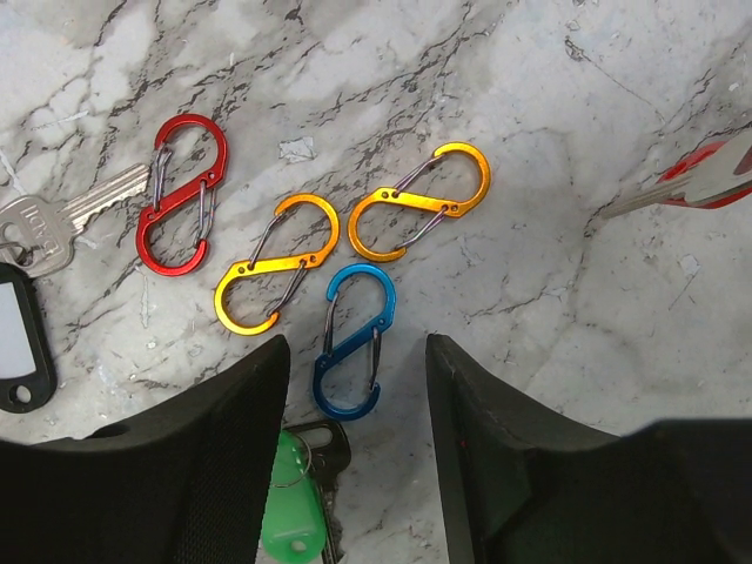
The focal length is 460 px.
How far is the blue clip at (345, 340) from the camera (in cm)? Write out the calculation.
Physical size ≈ 1.8 cm
Edges: (325, 337), (379, 346)
Apparent size = √((379 - 325)² + (346 - 337)²) = 55 px
Distance = focal length × physical size / apparent size = 460 × 1.8 / 55 = 15.1 cm
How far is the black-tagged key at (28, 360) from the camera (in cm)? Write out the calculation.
Physical size ≈ 4.3 cm
Edges: (28, 276), (28, 411)
Apparent size = 411 - 276 = 135 px
Distance = focal length × physical size / apparent size = 460 × 4.3 / 135 = 14.7 cm
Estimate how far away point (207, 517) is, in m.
0.07
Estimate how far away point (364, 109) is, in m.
0.15
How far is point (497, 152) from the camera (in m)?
0.15
